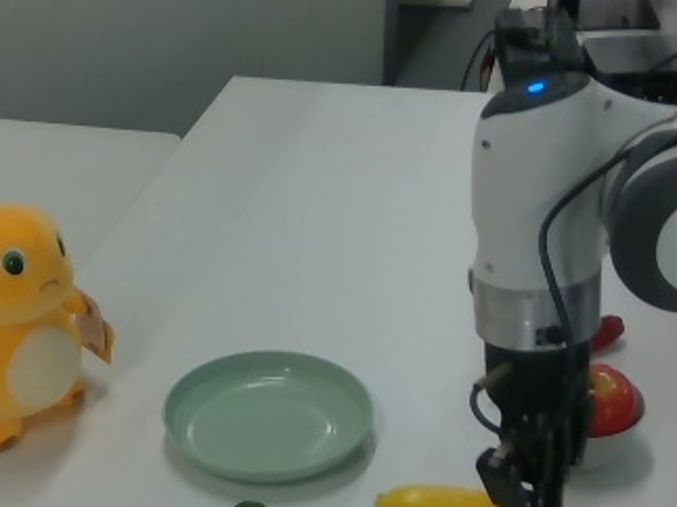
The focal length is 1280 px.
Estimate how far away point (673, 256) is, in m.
0.767
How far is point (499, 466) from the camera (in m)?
0.940
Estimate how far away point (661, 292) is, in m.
0.788
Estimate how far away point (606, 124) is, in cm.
84.2
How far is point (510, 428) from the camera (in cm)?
95.0
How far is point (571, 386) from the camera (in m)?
0.924
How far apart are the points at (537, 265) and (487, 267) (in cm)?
3.7
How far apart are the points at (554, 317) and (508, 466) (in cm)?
11.7
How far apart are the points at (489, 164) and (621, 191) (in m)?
0.089
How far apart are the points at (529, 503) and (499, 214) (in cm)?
23.5
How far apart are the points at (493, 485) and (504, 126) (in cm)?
27.0
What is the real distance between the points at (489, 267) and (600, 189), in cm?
8.9
